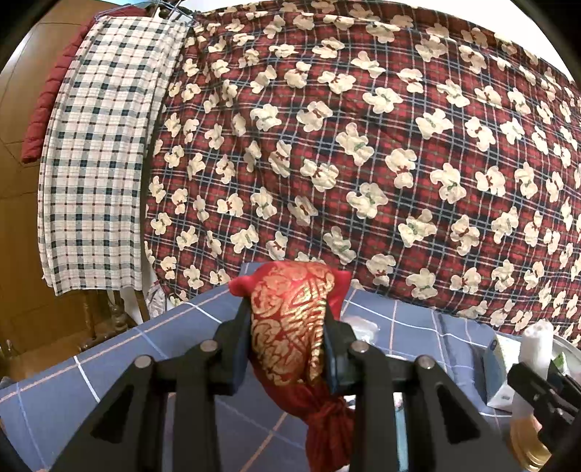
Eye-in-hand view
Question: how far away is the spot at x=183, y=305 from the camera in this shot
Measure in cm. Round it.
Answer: 28 centimetres.

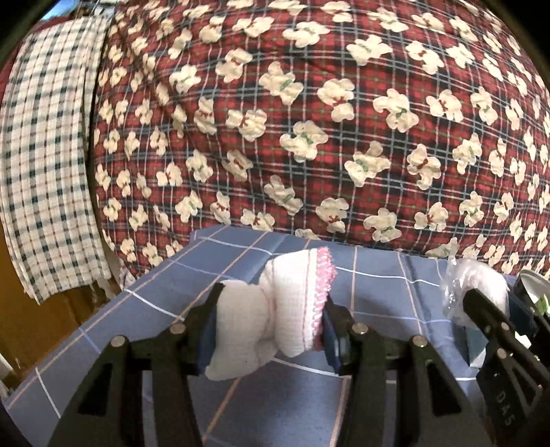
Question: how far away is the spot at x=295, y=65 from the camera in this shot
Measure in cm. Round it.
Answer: 26 centimetres.

